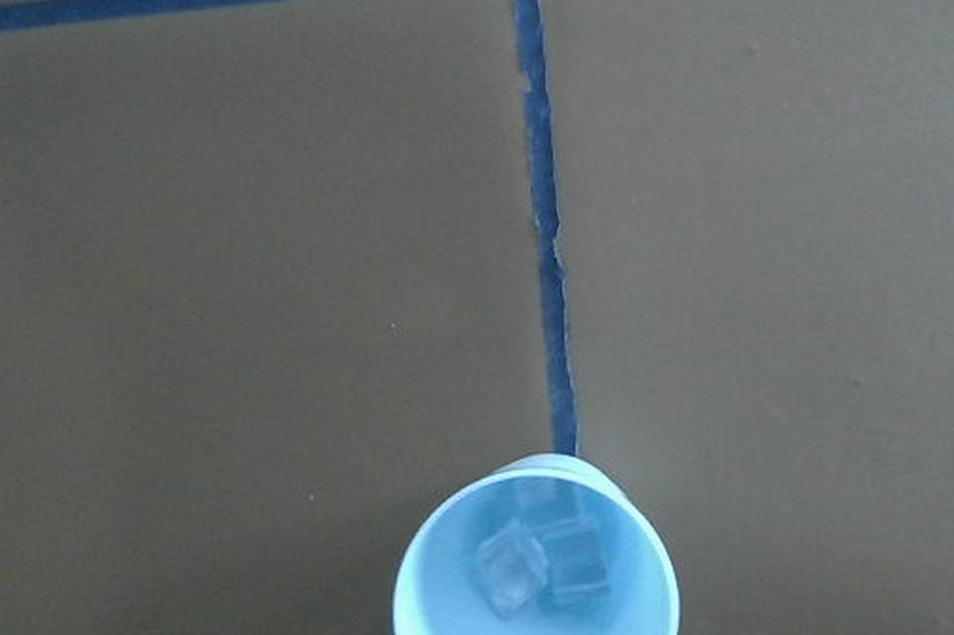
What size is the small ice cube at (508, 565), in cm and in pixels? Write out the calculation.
Real size ≈ 2.7 cm
Edges: (488, 539), (533, 597)
Size in the image = sqrt((533 - 488)^2 + (597 - 539)^2) = 73 px
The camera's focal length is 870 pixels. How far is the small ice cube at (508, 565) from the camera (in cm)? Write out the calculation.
Depth = focal length * real size / size in the image = 870 * 2.7 / 73 = 32.2 cm
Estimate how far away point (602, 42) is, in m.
0.327
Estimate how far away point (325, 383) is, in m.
0.329
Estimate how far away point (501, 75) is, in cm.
32.8
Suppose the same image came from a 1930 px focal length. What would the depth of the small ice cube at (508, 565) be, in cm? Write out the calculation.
Depth = focal length * real size / size in the image = 1930 * 2.7 / 73 = 71.4 cm
